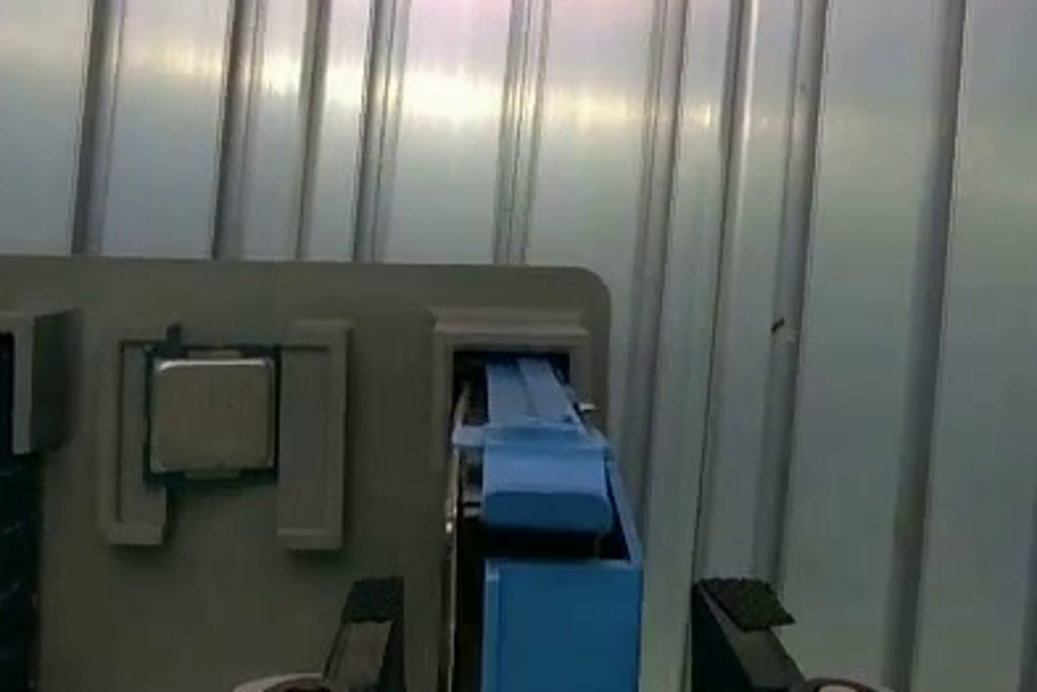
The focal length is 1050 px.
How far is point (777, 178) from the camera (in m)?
0.298
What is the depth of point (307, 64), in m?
0.298
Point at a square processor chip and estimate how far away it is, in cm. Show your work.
Location: (212, 418)
Opposite edges: (149, 414), (273, 414)
Apparent size = 273 - 149 = 124 px
Physical size ≈ 3.2 cm
Depth = focal length × physical size / apparent size = 1050 × 3.2 / 124 = 27.1 cm
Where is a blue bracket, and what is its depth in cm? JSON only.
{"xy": [560, 582], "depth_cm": 13.5}
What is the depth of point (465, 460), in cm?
15.3
